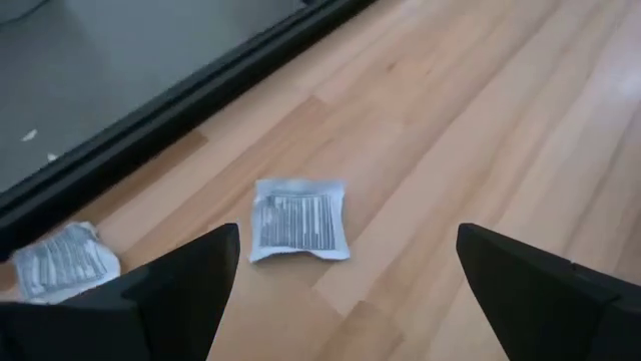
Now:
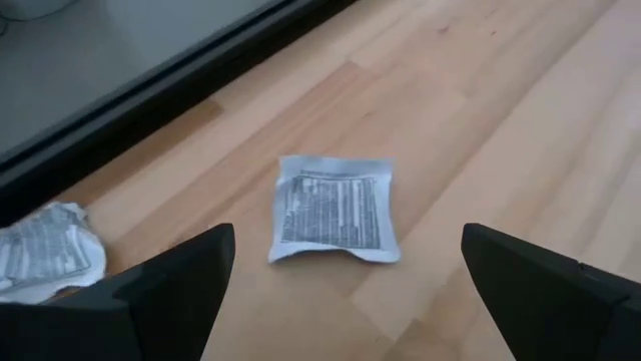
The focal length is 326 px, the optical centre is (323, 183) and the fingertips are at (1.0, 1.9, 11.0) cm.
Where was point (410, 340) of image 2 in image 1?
[356, 315]
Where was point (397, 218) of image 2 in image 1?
[348, 225]
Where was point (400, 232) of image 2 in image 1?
[350, 235]
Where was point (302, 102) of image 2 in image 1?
[273, 132]
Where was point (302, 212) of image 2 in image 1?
[275, 224]
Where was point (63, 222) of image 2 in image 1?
[81, 238]
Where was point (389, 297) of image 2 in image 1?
[341, 285]
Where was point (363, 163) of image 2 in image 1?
[320, 184]
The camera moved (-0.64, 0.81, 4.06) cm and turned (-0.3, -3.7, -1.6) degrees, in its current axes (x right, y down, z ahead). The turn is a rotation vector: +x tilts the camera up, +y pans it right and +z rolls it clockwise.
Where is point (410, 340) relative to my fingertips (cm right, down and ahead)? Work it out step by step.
Same point in image 1: (356, 315)
Lens distortion: small
With the camera's turn undone = (356, 315) rotated by (0.3, 3.7, 1.6) degrees = (374, 315)
Shift in x = 374 - 410 = -36 px
Pixels from centre = 374 - 323 = 51 px
Depth = (focal length * move right - pixels from centre * move ahead) / shift = (326 * (-0.64) - 51 * 4.06) / (-36) = (-208.64 - 207.06) / (-36) = -415.7 / (-36) = 11.5 cm
Right of the camera = (x - centre x) * depth / focal length = (410 - 323) * 11.5 / 326 = 3.1 cm
Down from the camera = (y - centre y) * depth / focal length = (340 - 183) * 11.5 / 326 = 5.5 cm
From the fingertips = (right, down, depth) - fingertips = (3.1, 5.5, 11.5) - (1.0, 1.9, 11.0) = (2.1, 3.6, 0.5) cm
Is that point where the fingertips would close? no
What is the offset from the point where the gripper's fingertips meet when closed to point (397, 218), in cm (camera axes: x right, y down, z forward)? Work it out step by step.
Same point in image 1: (348, 225)
Lens distortion: small
With the camera's turn undone = (348, 225) rotated by (0.3, 3.7, 1.6) degrees = (368, 225)
Shift in x = 368 - 397 = -29 px
Pixels from centre = 368 - 323 = 45 px
Depth = (focal length * move right - pixels from centre * move ahead) / shift = (326 * (-0.64) - 45 * 4.06) / (-29) = (-208.64 - 182.7) / (-29) = -391.34 / (-29) = 13.5 cm
Right of the camera = (x - centre x) * depth / focal length = (397 - 323) * 13.5 / 326 = 3.1 cm
Down from the camera = (y - centre y) * depth / focal length = (218 - 183) * 13.5 / 326 = 1.4 cm
From the fingertips = (right, down, depth) - fingertips = (3.1, 1.4, 13.5) - (1.0, 1.9, 11.0) = (2.1, -0.5, 2.5) cm
Is that point where the fingertips would close? no
